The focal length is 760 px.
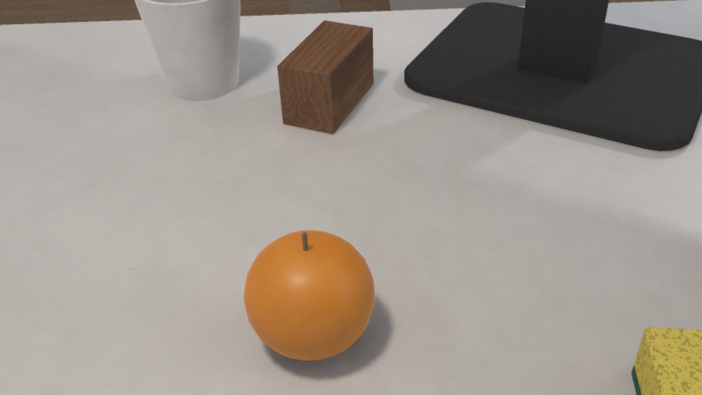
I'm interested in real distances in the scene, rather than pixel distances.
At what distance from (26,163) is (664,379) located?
16.92 inches

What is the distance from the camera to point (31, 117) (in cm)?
58.0

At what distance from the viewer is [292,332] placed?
1.149 feet

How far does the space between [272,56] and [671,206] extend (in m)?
0.345

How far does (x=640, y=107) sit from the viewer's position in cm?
54.6

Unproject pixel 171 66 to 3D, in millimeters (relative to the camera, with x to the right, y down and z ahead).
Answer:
(-136, -99, 572)

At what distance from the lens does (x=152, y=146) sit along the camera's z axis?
1.783 ft

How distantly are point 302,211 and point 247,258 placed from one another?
2.07 inches

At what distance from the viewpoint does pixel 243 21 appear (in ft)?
2.312

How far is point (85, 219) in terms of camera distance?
0.480 meters

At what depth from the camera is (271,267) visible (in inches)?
14.05

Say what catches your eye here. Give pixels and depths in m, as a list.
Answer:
- block (326, 76): 0.519 m

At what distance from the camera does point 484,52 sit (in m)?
0.620

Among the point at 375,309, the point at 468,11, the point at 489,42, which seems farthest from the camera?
the point at 468,11

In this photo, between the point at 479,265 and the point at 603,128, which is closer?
the point at 479,265

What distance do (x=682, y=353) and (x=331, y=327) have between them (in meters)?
0.158

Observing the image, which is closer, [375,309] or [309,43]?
[375,309]

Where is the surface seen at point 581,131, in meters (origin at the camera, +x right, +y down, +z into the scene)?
(0.164, -0.047, 0.536)
